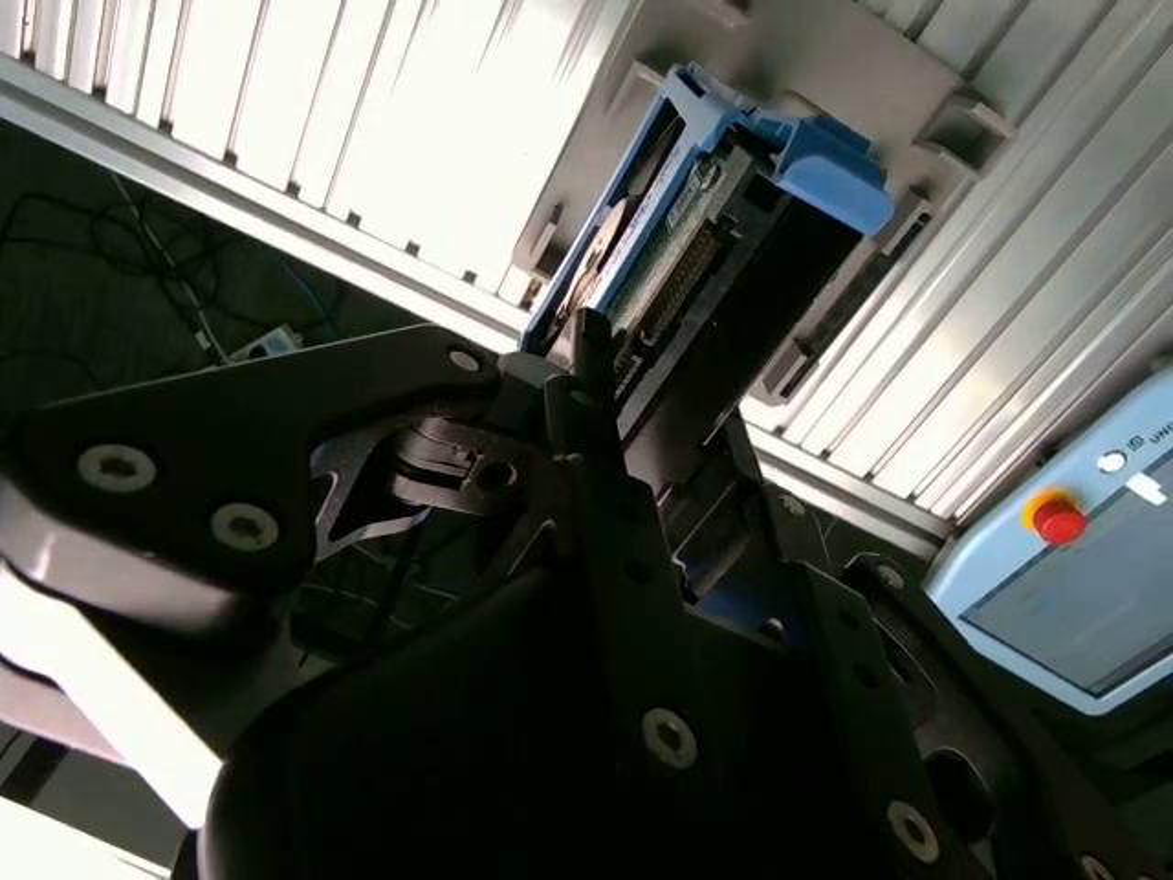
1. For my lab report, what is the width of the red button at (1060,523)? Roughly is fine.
roughly 3 cm
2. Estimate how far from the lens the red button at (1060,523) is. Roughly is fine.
roughly 48 cm
